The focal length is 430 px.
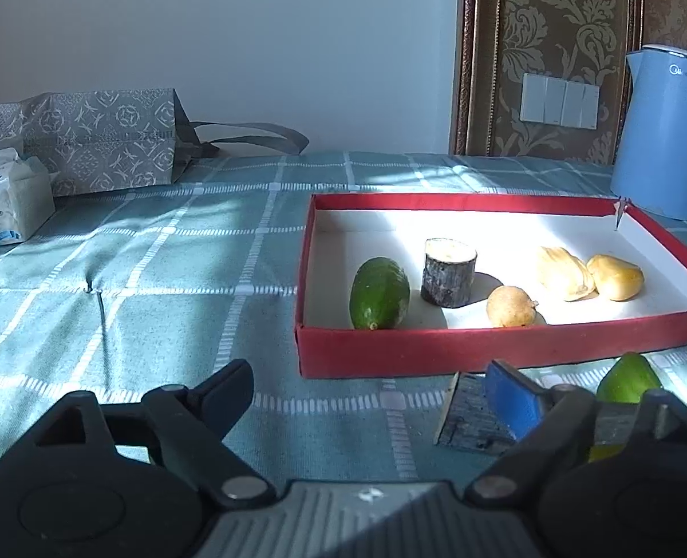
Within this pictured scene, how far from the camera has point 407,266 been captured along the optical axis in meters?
0.310

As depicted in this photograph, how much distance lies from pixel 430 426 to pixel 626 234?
0.313m

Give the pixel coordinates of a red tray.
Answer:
[498,351]

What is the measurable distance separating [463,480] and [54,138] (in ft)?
1.814

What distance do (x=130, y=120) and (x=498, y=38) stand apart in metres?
0.583

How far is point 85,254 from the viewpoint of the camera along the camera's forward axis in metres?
0.327

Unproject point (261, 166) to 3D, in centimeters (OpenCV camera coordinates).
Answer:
(-10.9, -14.7, 54.3)

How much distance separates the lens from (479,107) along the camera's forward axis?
65.7 cm

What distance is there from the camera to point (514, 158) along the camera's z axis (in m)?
0.628

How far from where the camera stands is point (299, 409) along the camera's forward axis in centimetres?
20.0

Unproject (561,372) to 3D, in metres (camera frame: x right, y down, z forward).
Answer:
(0.122, 0.054, 0.215)

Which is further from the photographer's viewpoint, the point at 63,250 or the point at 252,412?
the point at 63,250

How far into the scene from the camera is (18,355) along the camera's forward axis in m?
0.214

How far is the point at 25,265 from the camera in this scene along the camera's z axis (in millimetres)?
311

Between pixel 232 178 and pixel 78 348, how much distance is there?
1.061 feet

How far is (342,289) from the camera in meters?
0.289

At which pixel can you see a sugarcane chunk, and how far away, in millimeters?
(448,272), 253 millimeters

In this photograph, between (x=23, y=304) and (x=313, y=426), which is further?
(x=23, y=304)

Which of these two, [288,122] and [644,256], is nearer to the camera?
[644,256]

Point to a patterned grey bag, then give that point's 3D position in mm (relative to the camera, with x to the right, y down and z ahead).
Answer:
(92, 142), at (-312, -163, 439)
